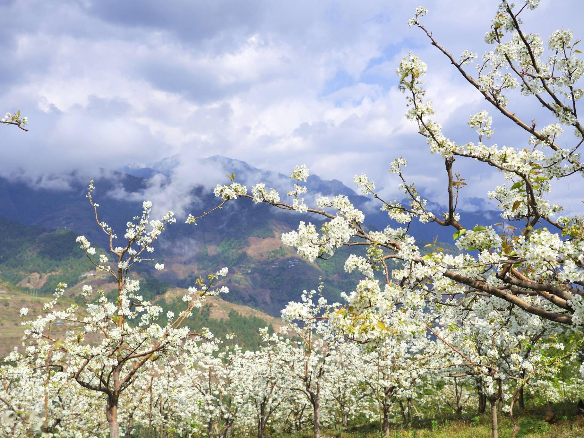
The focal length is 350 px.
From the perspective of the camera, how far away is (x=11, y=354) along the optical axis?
12921 millimetres

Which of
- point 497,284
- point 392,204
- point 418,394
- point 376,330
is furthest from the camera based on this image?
point 418,394

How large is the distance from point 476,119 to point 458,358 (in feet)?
49.3

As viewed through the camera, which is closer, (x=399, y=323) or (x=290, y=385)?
(x=399, y=323)

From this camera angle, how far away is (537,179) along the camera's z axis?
15.5 feet

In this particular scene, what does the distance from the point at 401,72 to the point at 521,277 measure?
3.44m

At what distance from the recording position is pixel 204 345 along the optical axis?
11131 mm

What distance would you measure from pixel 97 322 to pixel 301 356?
14.9 meters

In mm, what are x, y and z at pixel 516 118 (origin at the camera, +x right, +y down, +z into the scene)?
(3571, -1605, 5712)

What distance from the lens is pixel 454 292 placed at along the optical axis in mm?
5646

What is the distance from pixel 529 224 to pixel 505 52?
2.74 m

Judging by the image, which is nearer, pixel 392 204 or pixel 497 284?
pixel 497 284

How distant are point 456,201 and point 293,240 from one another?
2602 mm

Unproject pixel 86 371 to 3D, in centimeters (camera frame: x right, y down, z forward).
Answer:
(-799, 592, 1340)

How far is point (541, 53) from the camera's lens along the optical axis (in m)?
5.64

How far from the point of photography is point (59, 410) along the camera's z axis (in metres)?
16.3

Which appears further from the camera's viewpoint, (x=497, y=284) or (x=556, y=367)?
(x=556, y=367)

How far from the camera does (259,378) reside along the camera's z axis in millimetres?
26214

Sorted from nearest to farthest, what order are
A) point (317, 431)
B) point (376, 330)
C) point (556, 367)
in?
point (376, 330) → point (556, 367) → point (317, 431)

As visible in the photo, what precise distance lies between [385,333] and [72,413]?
2004 centimetres

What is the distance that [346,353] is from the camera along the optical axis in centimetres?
2508

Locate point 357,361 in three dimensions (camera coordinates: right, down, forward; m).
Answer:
(4.76, 10.43, 25.82)

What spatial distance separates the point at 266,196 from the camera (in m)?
6.25
